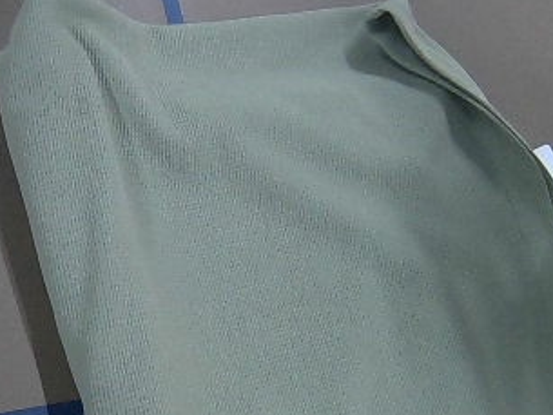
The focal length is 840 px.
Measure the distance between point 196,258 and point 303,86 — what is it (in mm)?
136

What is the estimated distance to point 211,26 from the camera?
492 millimetres

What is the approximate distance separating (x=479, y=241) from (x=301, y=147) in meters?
0.119

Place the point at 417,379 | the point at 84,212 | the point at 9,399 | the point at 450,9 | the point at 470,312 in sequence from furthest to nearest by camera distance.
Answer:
the point at 450,9, the point at 470,312, the point at 417,379, the point at 84,212, the point at 9,399

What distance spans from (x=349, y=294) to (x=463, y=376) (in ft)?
0.260

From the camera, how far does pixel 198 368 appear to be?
1.326 ft

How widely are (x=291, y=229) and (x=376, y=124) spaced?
98 millimetres

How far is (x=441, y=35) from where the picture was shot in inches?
22.91

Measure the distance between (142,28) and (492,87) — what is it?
243 mm

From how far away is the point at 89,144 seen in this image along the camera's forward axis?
1.336 feet

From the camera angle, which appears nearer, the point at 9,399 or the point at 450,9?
the point at 9,399

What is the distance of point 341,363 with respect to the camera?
44.5 centimetres

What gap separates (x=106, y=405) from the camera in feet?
1.180

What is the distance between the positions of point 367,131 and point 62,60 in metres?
0.189

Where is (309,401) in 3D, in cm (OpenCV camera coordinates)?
(1.7, 9.8, 42.8)

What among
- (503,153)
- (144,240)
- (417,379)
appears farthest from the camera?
(503,153)

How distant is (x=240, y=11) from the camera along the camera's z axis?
20.15 inches

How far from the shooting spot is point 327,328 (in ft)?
1.475

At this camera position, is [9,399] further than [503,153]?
No

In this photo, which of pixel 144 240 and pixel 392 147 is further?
pixel 392 147

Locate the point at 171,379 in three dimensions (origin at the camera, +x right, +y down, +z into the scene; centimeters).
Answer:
(-4.8, 7.9, 38.2)

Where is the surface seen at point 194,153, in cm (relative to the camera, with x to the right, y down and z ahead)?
(-4.4, -2.9, 45.3)

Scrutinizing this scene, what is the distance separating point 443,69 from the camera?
1.787ft
